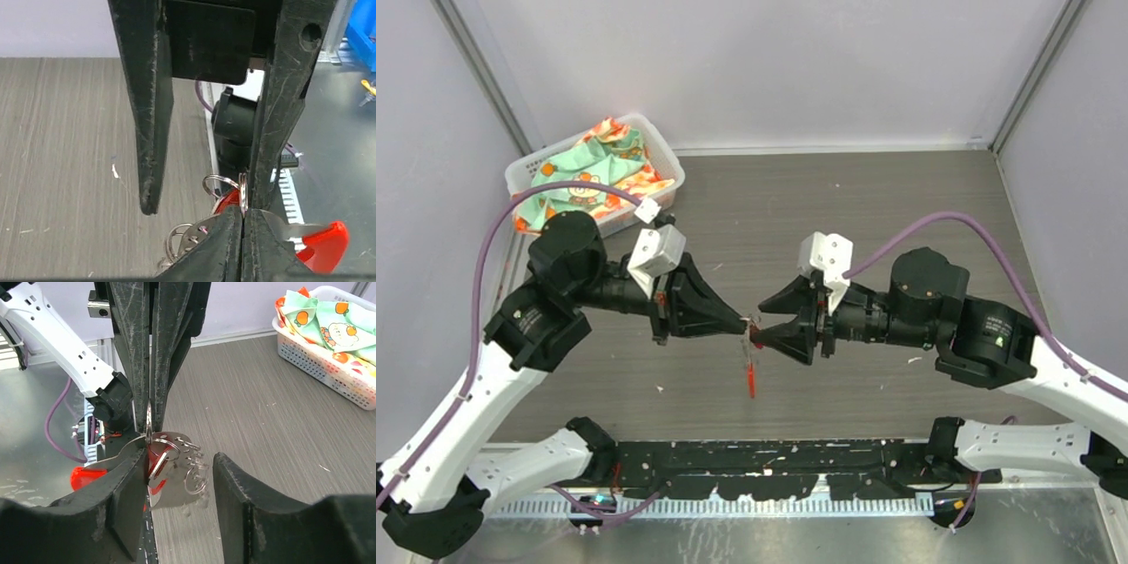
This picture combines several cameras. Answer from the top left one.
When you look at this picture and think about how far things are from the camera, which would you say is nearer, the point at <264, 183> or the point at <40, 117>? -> The point at <264, 183> is closer.
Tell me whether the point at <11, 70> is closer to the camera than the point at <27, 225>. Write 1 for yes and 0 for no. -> 0
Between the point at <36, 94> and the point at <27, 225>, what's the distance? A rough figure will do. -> Just about 269 mm.
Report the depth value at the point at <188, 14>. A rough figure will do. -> The camera is 172 mm from the point at <188, 14>.
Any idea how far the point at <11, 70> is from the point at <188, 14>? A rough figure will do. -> The distance is about 710 mm.
